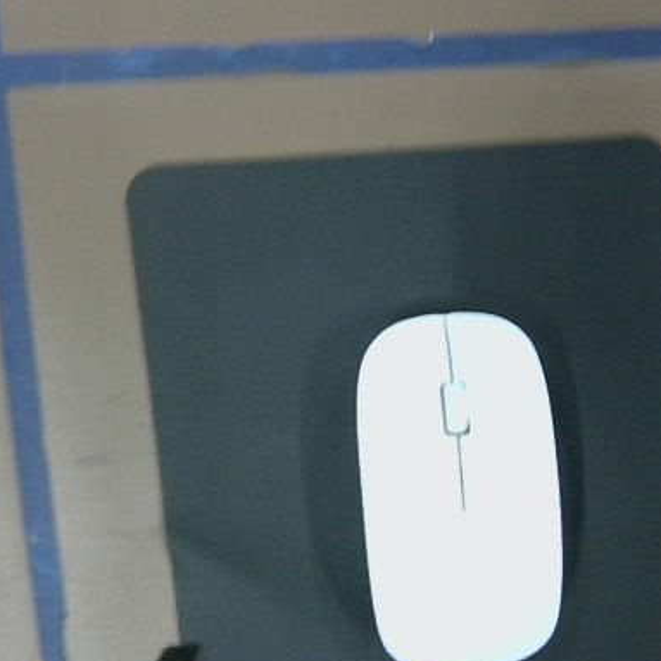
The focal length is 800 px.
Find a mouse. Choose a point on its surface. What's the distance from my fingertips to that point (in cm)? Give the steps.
Where the fingertips would meet: pixel (445, 658), depth ≈ 16.0 cm
Mouse: pixel (458, 456), depth ≈ 23.2 cm
Ahead = object depth - fingertip depth = 23.2 - 16.0 = 7.2 cm
Right of the fingertips ≈ 0.9 cm
Down from the fingertips ≈ -3.2 cm
Total distance = sqrt(ahead^2 + right^2 + down^2) = sqrt(7.2^2 + 0.9^2 + (-3.2)^2) = 7.9 cm
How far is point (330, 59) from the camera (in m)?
0.239
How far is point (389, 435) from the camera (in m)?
0.231
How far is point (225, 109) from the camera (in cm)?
23.9
